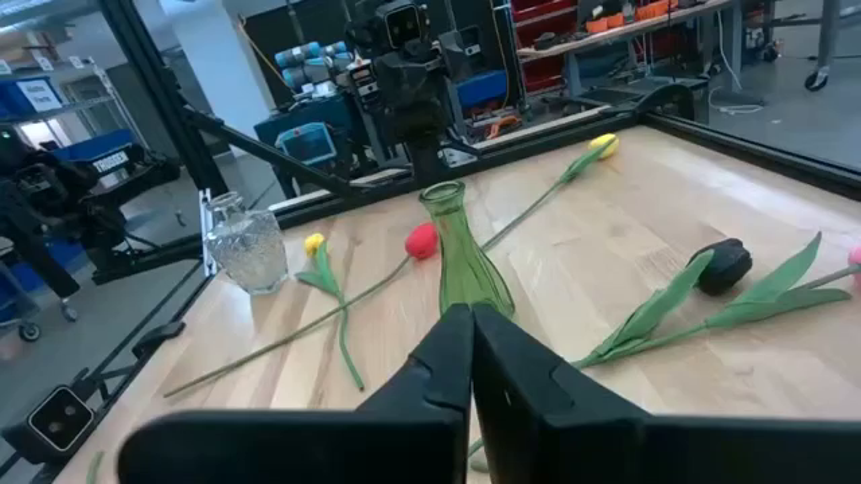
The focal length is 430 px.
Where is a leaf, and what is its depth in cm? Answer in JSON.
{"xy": [638, 328], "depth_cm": 30.2}
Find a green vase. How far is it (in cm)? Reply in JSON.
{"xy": [471, 281], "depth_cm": 34.2}
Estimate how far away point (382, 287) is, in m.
0.48
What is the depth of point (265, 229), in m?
0.53
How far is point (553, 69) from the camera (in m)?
3.58
